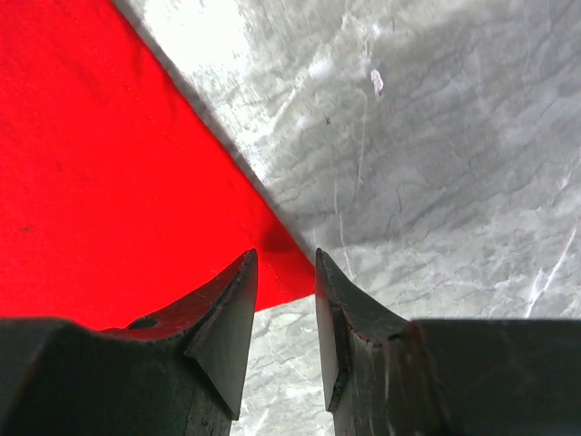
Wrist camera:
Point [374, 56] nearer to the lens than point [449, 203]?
Yes
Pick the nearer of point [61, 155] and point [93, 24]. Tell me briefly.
Comparing point [61, 155] with point [93, 24], the nearer to the camera is point [93, 24].
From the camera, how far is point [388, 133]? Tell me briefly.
Point [388, 133] lies at roughly 129 millimetres from the camera.
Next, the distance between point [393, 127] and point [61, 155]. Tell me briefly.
Point [61, 155] lies at a distance from point [393, 127] of about 134 millimetres.
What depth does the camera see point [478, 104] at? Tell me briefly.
Point [478, 104] is at a depth of 120 millimetres.
